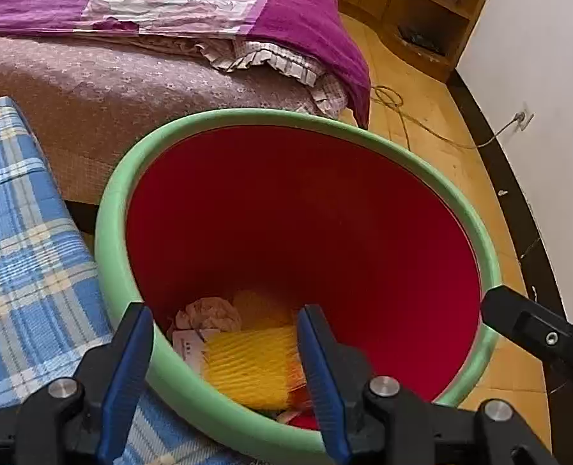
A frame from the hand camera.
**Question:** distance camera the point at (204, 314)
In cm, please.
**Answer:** 39

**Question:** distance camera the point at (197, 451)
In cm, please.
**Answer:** 16

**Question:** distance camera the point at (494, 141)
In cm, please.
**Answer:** 154

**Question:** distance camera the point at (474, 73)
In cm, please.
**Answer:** 178

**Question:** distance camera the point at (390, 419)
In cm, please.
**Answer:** 7

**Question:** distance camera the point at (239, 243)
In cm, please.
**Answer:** 37

